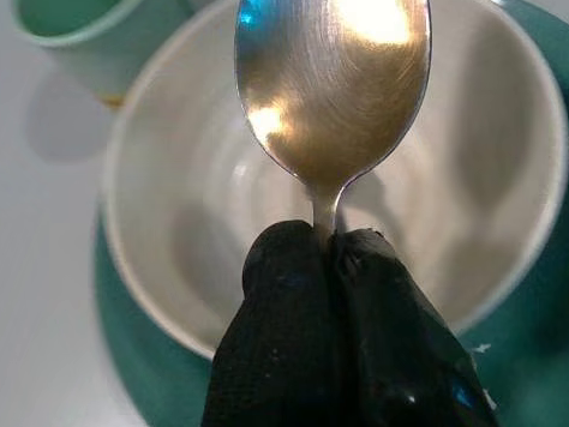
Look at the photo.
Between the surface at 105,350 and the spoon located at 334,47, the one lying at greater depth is the surface at 105,350.
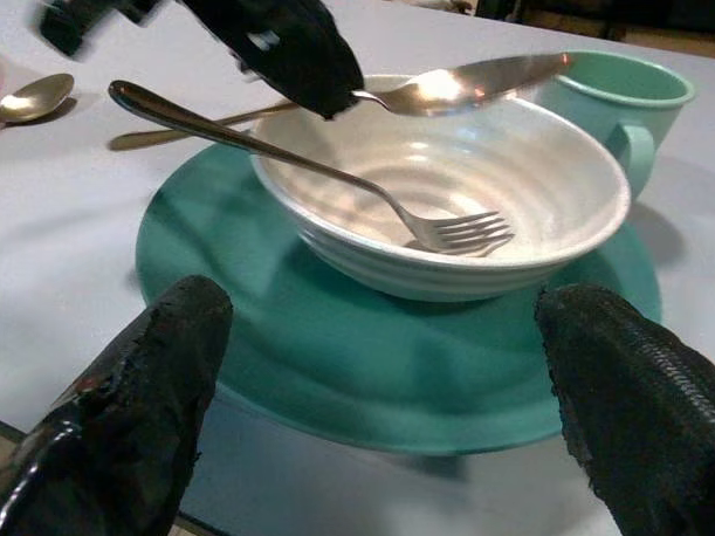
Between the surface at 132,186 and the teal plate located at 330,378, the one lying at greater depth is the surface at 132,186.
